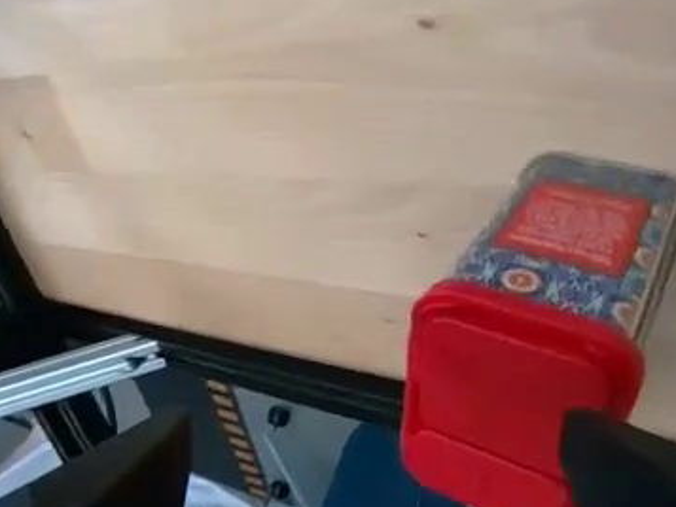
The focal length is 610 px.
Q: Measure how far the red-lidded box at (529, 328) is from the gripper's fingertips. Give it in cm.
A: Approximately 3.4 centimetres.
